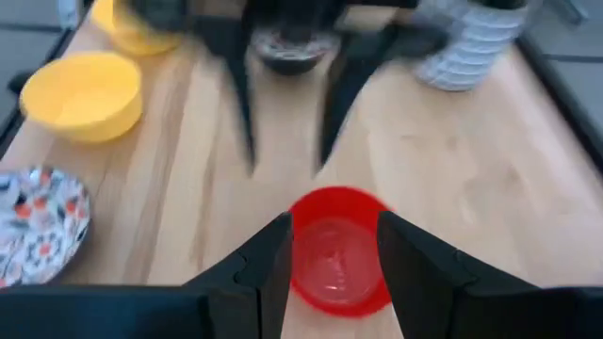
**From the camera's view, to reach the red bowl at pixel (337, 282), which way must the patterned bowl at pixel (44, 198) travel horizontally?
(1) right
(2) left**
(1) right

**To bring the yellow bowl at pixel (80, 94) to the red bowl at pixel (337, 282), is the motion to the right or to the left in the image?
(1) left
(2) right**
(2) right

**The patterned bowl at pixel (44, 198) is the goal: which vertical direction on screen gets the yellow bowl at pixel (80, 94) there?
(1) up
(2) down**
(2) down

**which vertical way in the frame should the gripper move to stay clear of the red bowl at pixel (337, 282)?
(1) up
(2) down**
(1) up

